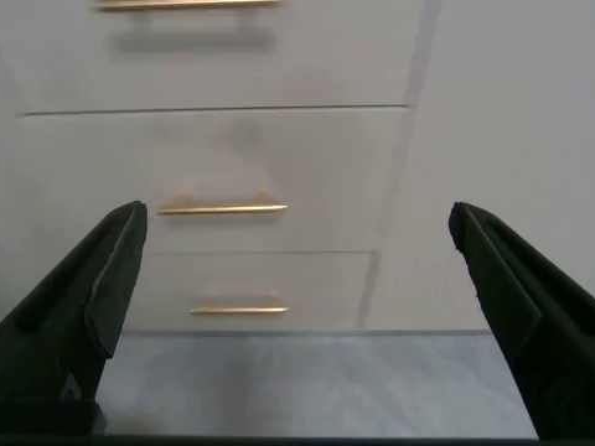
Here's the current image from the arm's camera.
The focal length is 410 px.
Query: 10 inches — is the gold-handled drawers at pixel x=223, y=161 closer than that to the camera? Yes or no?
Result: no
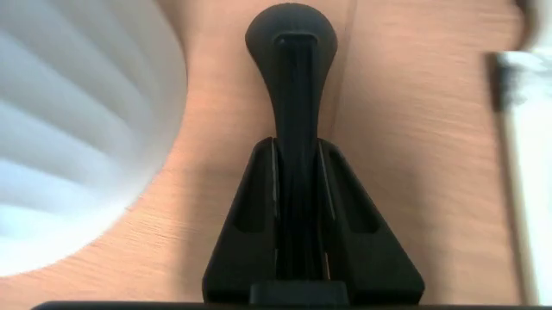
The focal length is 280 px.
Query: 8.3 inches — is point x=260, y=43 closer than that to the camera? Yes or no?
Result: yes
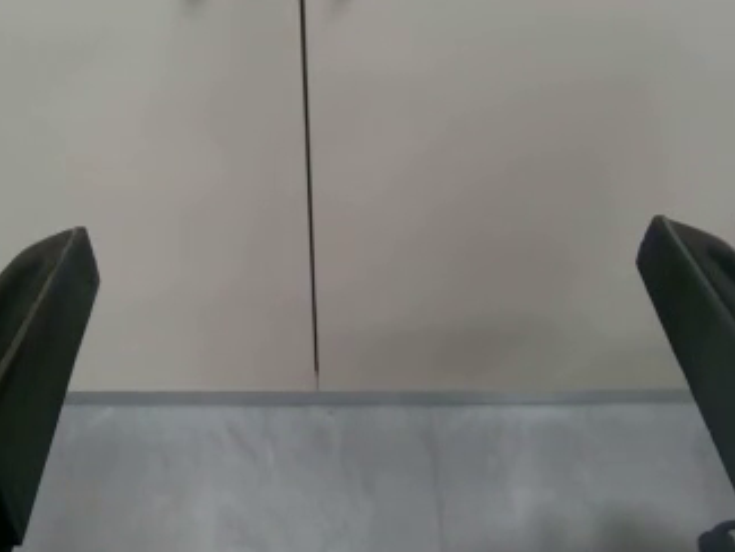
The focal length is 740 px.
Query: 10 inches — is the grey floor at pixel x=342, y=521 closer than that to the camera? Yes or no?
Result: no
